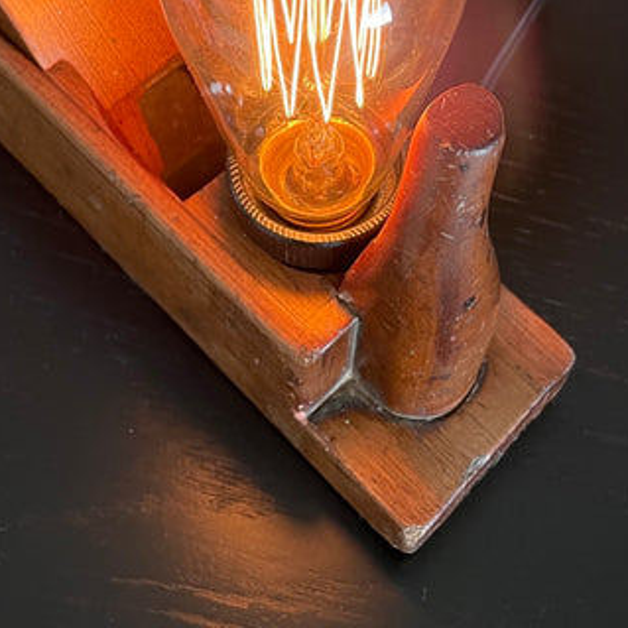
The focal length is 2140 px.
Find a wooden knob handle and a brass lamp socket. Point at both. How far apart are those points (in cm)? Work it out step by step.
Wooden knob handle: pixel (432, 262), depth ≈ 46.6 cm
Brass lamp socket: pixel (302, 239), depth ≈ 48.8 cm
Offset across the image ≈ 2.9 cm
Depth offset = 48.8 - 46.6 = 2.2 cm
Distance = √(offset across the image² + depth offset²) = √(2.9² + 2.2²) = 3.6 cm
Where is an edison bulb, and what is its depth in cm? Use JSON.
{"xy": [314, 0], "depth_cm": 49.6}
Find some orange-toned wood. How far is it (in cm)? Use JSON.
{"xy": [205, 254], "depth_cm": 48.9}
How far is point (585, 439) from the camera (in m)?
0.514
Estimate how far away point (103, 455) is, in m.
0.505
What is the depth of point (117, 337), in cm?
52.3
